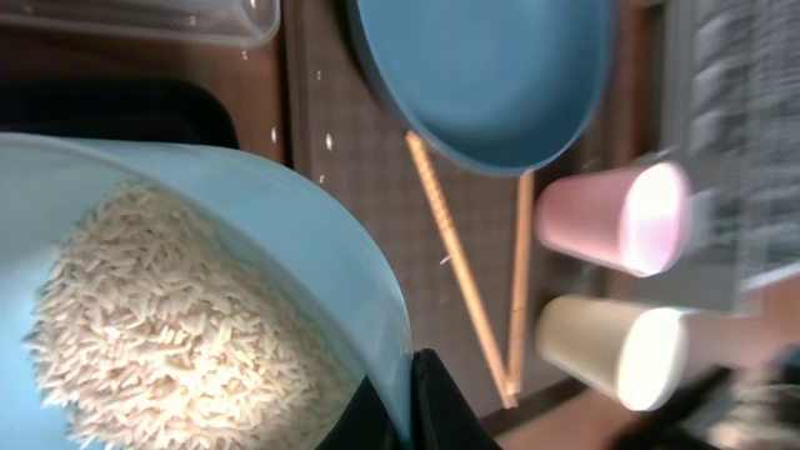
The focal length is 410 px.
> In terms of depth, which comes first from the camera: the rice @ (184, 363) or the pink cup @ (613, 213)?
The rice
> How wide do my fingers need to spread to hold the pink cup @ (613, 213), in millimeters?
71 mm
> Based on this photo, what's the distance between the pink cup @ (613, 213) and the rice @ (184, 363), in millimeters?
256 mm
